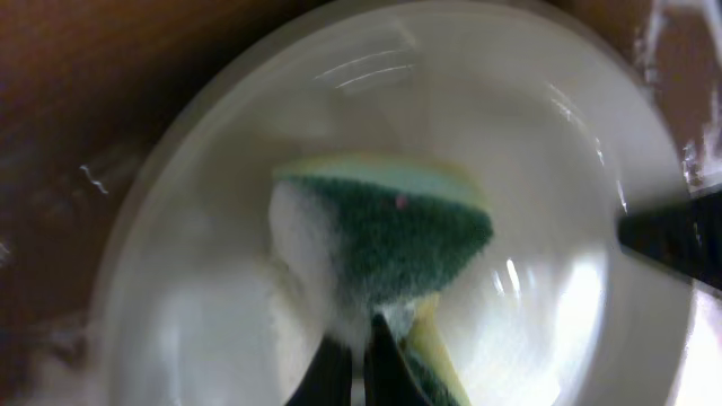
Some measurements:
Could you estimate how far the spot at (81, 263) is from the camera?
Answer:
Approx. 8.9 centimeters.
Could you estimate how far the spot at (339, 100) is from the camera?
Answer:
Approx. 10.3 centimeters.
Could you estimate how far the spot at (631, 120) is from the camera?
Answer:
Approx. 13.9 centimeters.
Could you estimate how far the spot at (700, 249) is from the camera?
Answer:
Approx. 12.0 centimeters.
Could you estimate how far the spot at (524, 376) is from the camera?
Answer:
Approx. 13.5 centimeters.
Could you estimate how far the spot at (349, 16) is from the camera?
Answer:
Approx. 9.7 centimeters.
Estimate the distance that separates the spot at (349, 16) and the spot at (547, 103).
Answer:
Approx. 7.3 centimeters.
